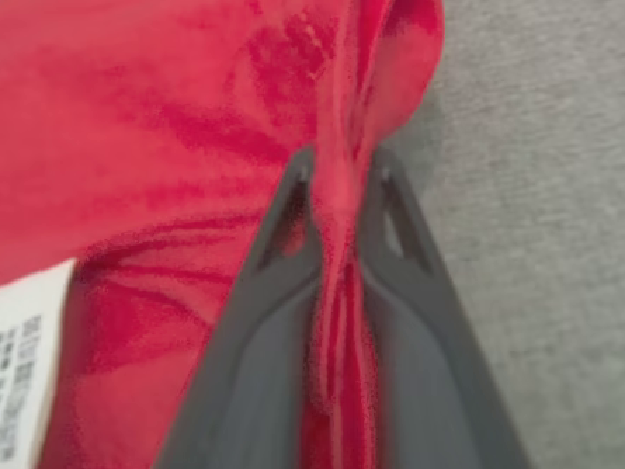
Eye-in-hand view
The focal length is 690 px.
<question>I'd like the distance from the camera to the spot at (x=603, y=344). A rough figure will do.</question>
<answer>0.11 m.</answer>
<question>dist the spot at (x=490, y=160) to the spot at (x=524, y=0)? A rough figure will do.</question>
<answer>Looks like 0.04 m.</answer>
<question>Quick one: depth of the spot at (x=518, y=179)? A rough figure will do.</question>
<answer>0.12 m from the camera.</answer>
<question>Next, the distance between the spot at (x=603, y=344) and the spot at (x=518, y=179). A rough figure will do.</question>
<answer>0.03 m or so.</answer>
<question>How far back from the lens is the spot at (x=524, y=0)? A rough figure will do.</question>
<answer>I'd estimate 0.14 m.</answer>
